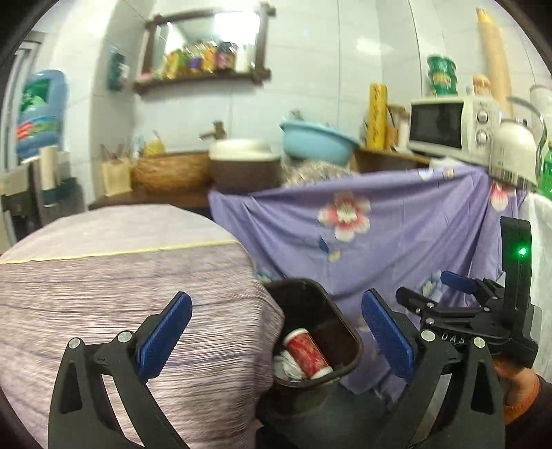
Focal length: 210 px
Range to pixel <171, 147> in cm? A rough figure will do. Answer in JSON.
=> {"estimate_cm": 100}
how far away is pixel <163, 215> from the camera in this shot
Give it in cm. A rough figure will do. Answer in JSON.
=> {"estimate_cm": 51}
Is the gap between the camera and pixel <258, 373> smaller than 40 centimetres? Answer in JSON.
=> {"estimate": true}
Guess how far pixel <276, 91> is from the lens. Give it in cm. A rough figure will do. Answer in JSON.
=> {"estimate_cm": 95}
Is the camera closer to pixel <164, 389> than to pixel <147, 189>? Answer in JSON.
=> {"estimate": true}
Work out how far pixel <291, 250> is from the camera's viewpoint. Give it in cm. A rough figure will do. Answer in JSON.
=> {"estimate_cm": 67}
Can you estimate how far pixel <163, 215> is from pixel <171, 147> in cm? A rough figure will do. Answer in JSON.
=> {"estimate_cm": 70}
